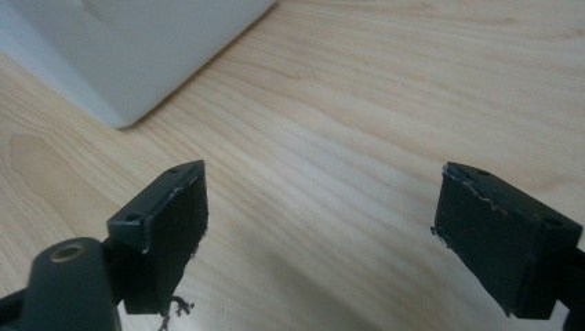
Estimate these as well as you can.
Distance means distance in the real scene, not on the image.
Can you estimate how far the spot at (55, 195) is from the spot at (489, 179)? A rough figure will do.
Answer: 20 cm
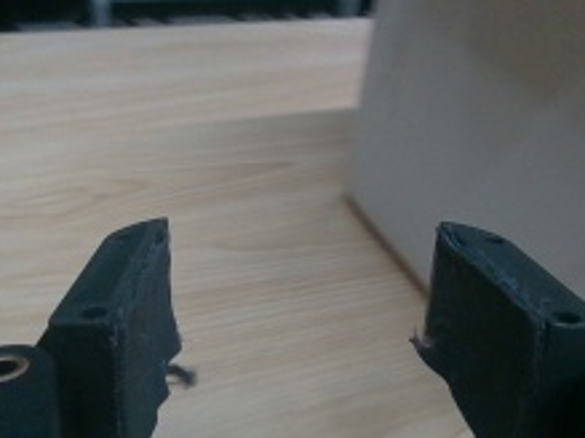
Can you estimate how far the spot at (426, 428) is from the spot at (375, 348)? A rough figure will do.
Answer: 3 cm
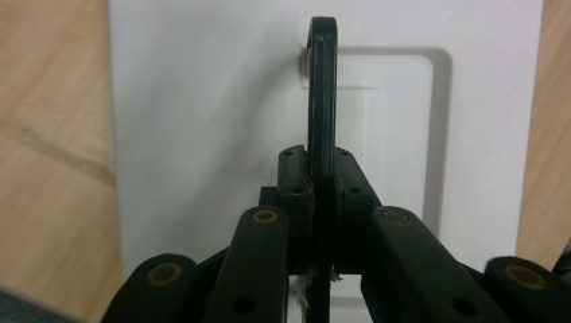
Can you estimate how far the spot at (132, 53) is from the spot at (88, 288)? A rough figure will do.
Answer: 13 cm
